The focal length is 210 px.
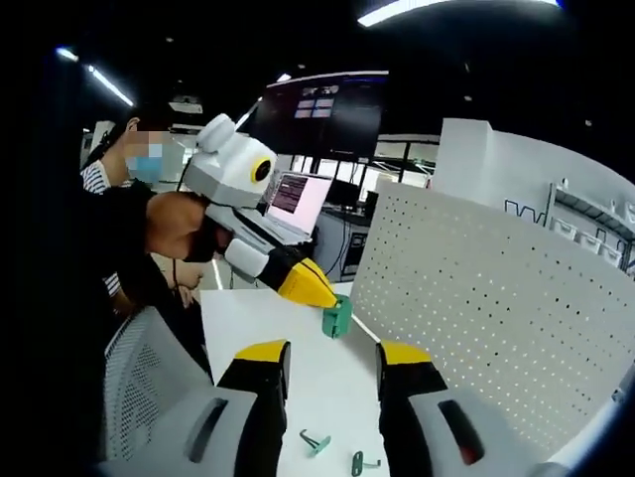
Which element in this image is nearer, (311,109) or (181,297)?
(181,297)

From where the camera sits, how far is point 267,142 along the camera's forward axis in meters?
0.779

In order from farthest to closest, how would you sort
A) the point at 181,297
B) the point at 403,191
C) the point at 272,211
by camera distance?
the point at 272,211, the point at 181,297, the point at 403,191

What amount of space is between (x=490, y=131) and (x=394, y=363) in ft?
10.453

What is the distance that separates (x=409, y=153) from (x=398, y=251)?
12.904ft

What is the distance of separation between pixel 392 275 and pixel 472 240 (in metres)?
0.200

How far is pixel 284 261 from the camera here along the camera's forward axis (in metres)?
0.155

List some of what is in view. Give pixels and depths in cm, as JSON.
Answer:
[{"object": "white table", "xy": [298, 393], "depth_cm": 28.7}, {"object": "green hook", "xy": [336, 316], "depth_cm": 17.3}]

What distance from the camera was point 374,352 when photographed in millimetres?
430

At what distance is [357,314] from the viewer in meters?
0.539

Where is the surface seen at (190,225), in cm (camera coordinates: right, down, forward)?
(-11.8, -1.6, 15.1)

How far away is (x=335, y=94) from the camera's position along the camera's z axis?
1.975ft

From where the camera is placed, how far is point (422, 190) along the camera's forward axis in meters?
0.394

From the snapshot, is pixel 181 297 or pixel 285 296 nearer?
pixel 285 296

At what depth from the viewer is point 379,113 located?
543mm

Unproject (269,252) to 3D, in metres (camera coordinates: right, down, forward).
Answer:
(-0.045, 0.007, 0.154)

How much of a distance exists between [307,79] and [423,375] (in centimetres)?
93.0

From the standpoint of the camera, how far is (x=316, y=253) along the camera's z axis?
2806 mm
